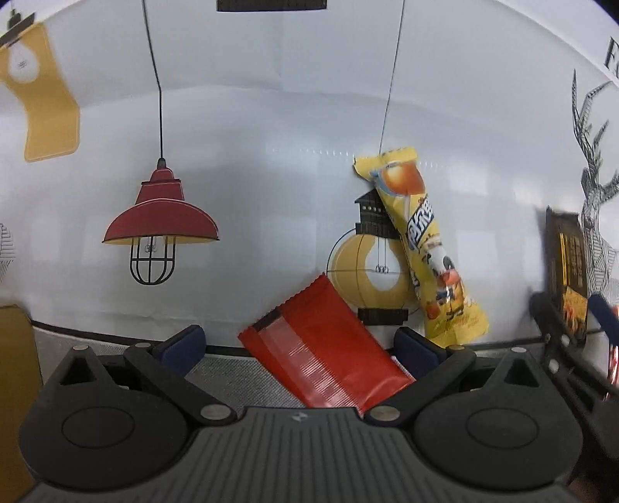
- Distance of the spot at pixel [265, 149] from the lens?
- Around 14.3 cm
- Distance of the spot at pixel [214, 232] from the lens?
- Around 13.6 cm
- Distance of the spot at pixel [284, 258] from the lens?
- Around 13.6 cm
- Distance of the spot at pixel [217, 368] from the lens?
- Around 12.5 cm
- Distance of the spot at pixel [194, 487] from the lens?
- Around 3.5 cm
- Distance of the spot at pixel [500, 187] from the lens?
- Around 14.7 cm
